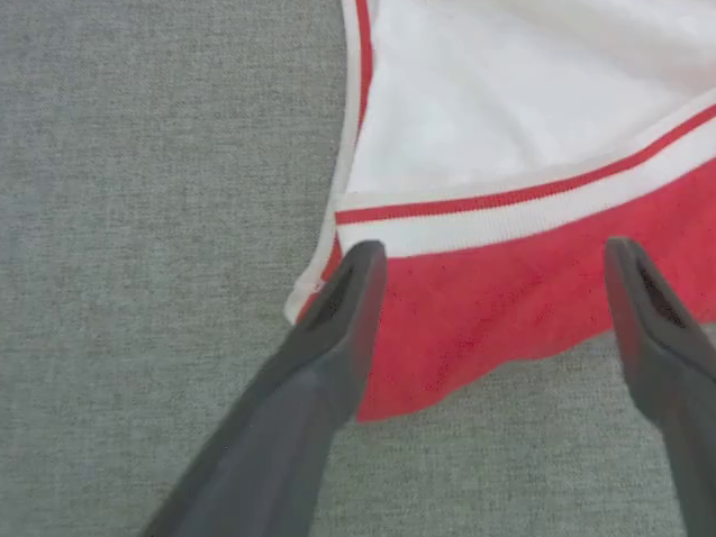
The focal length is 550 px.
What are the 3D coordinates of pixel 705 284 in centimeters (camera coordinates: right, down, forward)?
(9.5, 0.5, 13.6)

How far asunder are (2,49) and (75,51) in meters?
0.025

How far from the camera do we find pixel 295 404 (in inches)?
3.04

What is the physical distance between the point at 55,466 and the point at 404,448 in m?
0.094

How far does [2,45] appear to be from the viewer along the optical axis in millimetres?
194

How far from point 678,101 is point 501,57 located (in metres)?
0.057

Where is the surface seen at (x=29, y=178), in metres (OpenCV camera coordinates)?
(-0.097, -0.028, 0.183)

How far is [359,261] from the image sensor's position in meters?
0.102

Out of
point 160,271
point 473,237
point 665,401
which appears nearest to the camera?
point 665,401

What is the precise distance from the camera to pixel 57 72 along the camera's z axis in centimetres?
18.8

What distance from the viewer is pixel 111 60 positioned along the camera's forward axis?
186mm

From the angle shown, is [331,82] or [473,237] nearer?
[473,237]

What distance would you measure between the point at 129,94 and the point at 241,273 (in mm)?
69

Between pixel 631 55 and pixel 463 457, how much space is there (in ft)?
0.423

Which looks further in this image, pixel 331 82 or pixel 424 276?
pixel 331 82

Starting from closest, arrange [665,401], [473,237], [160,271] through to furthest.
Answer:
[665,401], [473,237], [160,271]

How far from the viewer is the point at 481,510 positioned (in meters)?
0.150

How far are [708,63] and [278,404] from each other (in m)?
0.154

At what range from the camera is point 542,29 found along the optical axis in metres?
0.157

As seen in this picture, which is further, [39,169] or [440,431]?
[39,169]

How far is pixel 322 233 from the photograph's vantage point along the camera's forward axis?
16.4 cm

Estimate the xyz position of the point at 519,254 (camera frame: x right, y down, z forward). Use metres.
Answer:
(0.045, -0.004, 0.149)

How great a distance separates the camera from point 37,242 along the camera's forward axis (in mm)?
179
